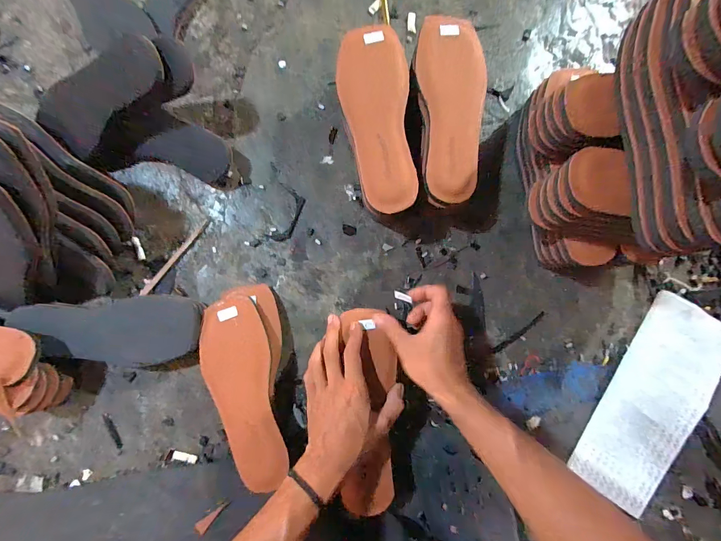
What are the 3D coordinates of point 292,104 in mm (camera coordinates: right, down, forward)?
(-101, -246, 502)

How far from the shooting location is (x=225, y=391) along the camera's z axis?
0.426 m

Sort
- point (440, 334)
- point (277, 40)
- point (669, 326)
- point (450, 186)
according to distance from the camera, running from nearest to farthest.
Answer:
1. point (440, 334)
2. point (450, 186)
3. point (669, 326)
4. point (277, 40)

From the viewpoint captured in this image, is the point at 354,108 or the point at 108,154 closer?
the point at 354,108

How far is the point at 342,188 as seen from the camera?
0.490m

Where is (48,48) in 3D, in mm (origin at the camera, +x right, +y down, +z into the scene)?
(-481, -343, 520)

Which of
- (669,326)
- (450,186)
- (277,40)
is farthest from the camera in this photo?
(277,40)

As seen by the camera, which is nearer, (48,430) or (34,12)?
(48,430)

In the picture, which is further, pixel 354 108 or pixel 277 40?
pixel 277 40

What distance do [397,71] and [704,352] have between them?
552 mm

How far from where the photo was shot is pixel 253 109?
1.646ft

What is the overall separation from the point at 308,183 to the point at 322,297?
0.167 metres

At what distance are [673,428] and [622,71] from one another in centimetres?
44.8

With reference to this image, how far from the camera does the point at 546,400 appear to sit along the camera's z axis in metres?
0.469

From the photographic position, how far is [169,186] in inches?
19.18

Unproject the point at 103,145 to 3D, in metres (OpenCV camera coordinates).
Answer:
(-0.357, -0.174, 0.468)

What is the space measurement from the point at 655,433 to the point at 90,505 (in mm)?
746

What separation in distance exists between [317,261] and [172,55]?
0.993ft

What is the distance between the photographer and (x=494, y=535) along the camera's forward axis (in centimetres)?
38.6

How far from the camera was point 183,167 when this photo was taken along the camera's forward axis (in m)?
0.487

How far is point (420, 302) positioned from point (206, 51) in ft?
1.611

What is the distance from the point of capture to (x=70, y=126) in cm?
45.8

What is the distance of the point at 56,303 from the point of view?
17.52 inches
